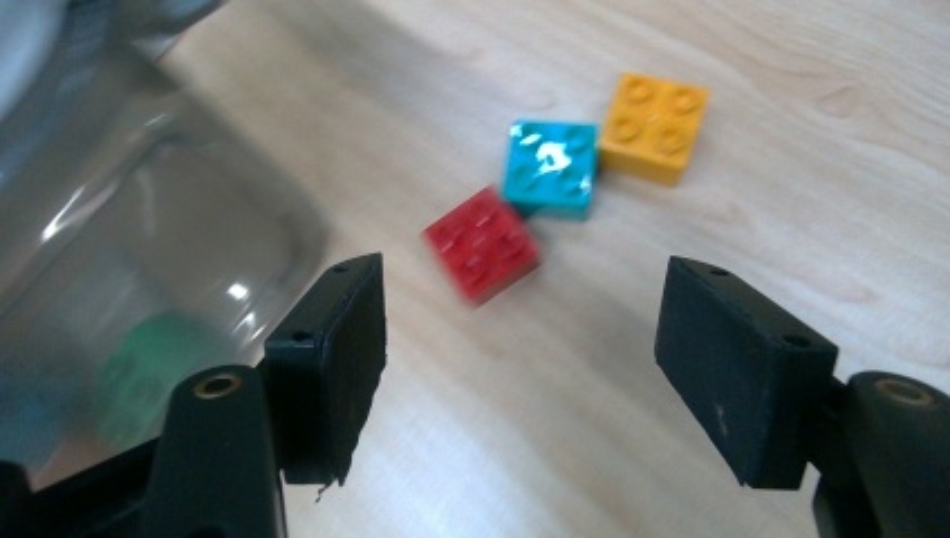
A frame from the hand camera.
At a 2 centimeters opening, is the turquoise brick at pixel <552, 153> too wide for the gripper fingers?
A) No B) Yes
B)
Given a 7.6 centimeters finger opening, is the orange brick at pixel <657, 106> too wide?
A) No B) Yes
A)
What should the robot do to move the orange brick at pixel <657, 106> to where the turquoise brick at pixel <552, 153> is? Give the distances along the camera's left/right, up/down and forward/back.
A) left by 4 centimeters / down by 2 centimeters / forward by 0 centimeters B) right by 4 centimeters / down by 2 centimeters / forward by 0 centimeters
A)
